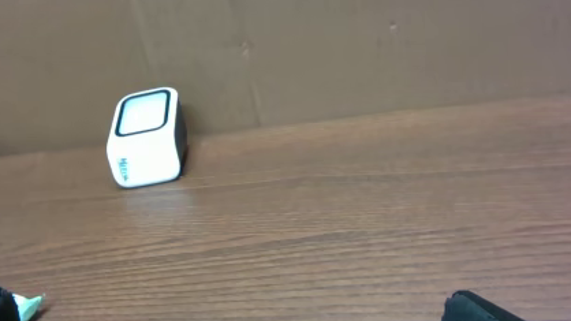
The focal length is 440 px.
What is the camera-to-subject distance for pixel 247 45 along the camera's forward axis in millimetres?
604

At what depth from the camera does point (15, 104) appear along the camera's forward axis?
0.712 metres

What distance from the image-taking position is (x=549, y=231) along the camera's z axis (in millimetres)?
373

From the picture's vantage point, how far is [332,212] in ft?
1.445

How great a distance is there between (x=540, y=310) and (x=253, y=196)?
0.911 feet

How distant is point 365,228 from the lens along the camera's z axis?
1.350ft

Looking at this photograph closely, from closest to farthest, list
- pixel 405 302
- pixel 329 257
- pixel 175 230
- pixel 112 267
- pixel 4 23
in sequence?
pixel 405 302
pixel 329 257
pixel 112 267
pixel 175 230
pixel 4 23

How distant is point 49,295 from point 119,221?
0.115 m

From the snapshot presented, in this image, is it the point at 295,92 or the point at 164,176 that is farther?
the point at 295,92

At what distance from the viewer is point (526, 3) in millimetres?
540

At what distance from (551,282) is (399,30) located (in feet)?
1.143

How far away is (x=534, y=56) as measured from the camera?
1.860 ft

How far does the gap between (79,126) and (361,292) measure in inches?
22.35

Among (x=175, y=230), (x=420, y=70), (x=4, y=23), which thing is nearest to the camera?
(x=175, y=230)

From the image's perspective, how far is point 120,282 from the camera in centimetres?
39.6

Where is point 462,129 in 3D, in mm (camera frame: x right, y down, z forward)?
(205, -37, 547)

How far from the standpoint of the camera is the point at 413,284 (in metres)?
0.344

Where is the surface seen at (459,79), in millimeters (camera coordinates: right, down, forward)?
(219, -103, 591)

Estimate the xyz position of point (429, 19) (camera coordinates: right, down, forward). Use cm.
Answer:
(17.4, -17.2, 56.0)

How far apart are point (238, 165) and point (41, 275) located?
25.5 cm

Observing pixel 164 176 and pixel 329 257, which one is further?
pixel 164 176

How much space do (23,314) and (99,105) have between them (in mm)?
404

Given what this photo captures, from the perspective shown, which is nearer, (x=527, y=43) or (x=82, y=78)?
(x=527, y=43)
